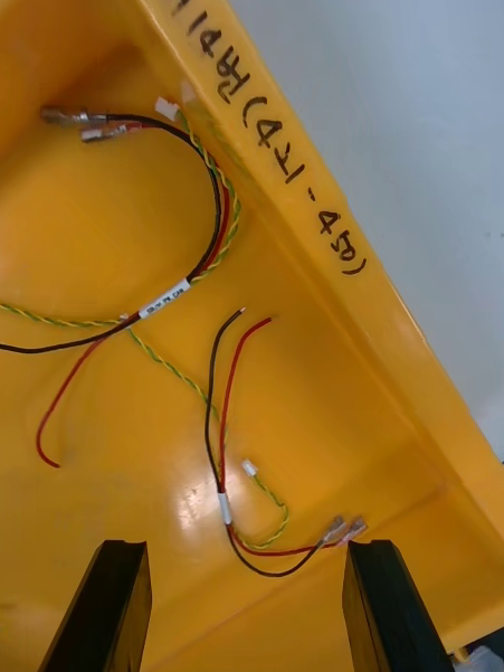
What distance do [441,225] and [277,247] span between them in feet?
0.24

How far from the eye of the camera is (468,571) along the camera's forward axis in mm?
221

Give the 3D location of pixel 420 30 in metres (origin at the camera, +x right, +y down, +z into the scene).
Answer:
(0.062, -0.111, 0.161)

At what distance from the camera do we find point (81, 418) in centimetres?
20.4

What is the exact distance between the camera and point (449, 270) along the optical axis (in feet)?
0.66

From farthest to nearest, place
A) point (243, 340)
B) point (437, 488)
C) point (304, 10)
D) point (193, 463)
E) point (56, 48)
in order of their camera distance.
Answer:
point (437, 488) → point (193, 463) → point (243, 340) → point (304, 10) → point (56, 48)

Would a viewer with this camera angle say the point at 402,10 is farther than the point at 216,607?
No

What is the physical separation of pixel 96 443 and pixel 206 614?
0.481ft

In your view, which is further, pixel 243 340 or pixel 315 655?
pixel 315 655

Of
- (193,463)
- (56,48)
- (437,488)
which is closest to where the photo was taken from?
(56,48)

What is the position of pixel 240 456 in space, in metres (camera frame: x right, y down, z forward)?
(-0.006, 0.062, 0.226)

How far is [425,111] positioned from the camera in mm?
172

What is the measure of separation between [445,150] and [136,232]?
0.13 metres

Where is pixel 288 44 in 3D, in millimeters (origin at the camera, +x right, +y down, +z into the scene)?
(13, -104, 156)

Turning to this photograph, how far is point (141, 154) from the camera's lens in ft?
0.53

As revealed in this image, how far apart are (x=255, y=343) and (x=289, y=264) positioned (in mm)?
39

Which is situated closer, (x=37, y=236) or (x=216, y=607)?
(x=37, y=236)

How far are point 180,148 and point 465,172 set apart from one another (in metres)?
0.12

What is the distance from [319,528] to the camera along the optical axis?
25.6 cm

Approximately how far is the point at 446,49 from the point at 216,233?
0.360ft

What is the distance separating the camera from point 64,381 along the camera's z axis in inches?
7.68

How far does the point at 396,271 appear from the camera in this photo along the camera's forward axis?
0.649 feet

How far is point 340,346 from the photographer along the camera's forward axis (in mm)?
208
